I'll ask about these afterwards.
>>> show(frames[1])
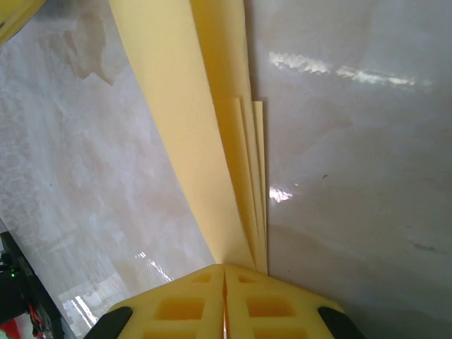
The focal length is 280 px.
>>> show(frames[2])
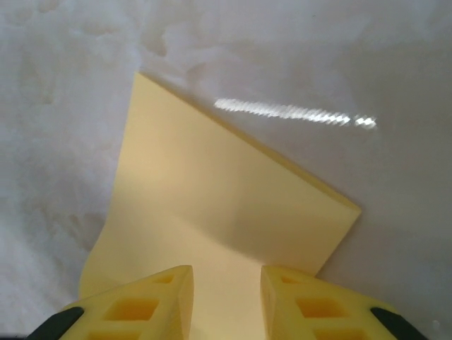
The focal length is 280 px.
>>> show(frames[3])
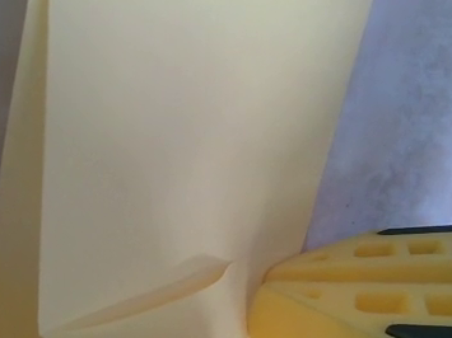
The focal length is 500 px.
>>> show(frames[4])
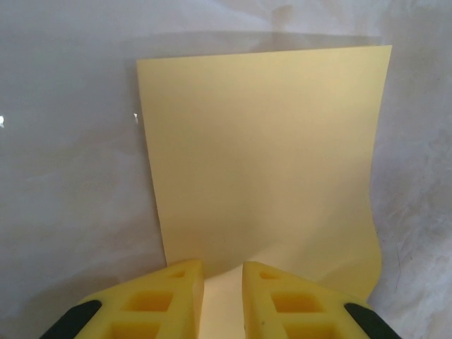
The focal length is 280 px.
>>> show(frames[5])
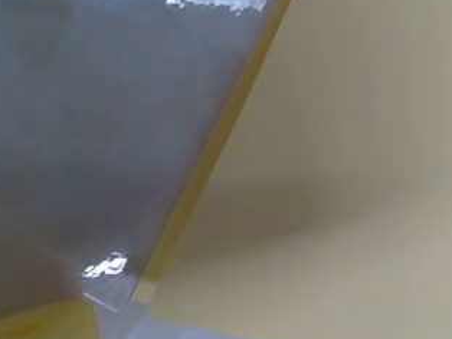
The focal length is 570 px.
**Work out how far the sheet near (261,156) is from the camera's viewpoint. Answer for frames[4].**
The sheet near (261,156) is at a depth of 9 cm.

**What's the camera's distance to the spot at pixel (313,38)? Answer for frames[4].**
The range from the camera to the spot at pixel (313,38) is 9 cm.

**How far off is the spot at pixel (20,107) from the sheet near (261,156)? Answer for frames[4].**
Straight-line distance, the sheet near (261,156) to the spot at pixel (20,107): 7 cm.

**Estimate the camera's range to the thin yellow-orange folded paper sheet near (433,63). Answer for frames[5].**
In camera coordinates, the thin yellow-orange folded paper sheet near (433,63) has a depth of 12 cm.

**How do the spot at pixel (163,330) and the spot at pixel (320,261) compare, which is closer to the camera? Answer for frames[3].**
Looking at the spot at pixel (163,330) and the spot at pixel (320,261), what sits nearer the lens is the spot at pixel (163,330).

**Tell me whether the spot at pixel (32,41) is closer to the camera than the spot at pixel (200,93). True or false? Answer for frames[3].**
True

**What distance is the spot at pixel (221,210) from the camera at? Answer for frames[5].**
In camera coordinates, the spot at pixel (221,210) has a depth of 11 cm.

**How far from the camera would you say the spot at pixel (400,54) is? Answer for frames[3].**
The range from the camera to the spot at pixel (400,54) is 16 cm.

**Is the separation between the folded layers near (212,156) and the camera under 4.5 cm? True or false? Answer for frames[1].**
False

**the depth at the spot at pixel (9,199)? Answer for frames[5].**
The spot at pixel (9,199) appears at a camera distance of 9 cm.

